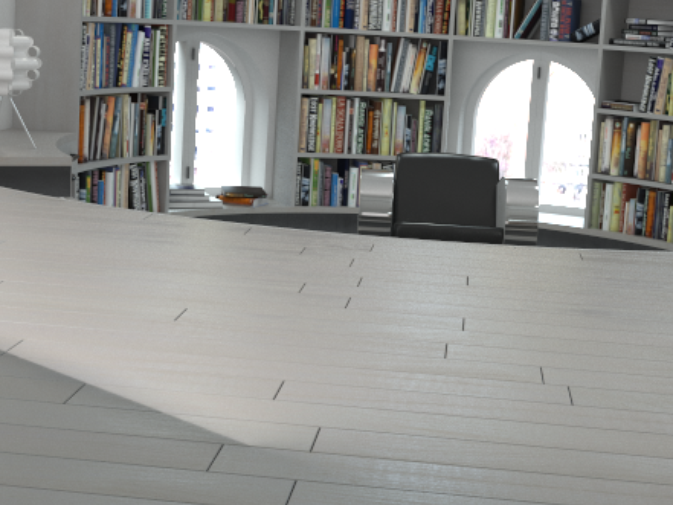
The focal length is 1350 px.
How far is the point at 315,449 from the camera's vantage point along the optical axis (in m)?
2.11

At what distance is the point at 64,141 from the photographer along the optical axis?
666cm

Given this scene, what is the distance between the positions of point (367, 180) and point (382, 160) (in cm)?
251

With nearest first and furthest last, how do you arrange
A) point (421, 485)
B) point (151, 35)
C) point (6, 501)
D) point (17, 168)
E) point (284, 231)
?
point (6, 501) → point (421, 485) → point (284, 231) → point (17, 168) → point (151, 35)

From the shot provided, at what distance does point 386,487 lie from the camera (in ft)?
6.44

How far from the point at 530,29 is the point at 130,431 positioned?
6.58 metres

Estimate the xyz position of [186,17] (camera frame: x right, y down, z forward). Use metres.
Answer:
(-0.86, -1.36, 7.75)

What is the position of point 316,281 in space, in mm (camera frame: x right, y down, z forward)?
(-50, 72, 3421)

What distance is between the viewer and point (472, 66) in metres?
8.67

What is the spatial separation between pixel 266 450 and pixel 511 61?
691 centimetres

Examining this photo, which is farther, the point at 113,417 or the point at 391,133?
the point at 391,133

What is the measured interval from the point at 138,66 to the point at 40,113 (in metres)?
0.78

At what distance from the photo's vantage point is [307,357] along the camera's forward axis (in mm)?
2663

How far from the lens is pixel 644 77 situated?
8.18m

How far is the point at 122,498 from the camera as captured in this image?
186 cm

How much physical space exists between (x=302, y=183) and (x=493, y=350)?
5.63 meters

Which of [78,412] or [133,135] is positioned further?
[133,135]

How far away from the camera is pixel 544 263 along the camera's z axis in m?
3.88

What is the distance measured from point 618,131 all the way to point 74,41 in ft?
10.7

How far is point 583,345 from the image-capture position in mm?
2905

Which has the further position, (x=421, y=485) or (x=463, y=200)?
(x=463, y=200)

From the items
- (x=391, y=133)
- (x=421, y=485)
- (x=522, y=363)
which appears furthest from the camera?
(x=391, y=133)

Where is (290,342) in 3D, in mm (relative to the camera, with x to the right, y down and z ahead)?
(-94, 184, 2777)
